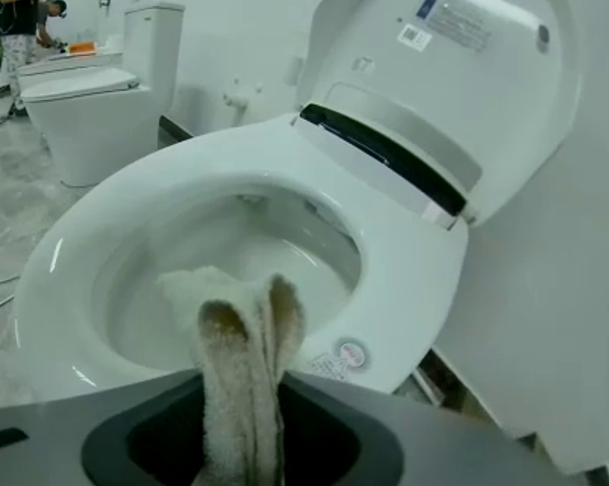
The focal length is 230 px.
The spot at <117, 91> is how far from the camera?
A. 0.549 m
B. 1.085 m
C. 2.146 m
A. 0.549 m
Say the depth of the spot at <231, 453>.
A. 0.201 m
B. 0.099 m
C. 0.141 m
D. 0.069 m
D. 0.069 m
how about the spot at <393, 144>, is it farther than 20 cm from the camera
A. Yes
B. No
A. Yes
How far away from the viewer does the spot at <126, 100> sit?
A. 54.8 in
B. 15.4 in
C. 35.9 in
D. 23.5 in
D. 23.5 in
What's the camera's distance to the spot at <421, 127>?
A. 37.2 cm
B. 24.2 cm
A. 37.2 cm
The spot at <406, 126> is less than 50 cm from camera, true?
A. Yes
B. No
A. Yes
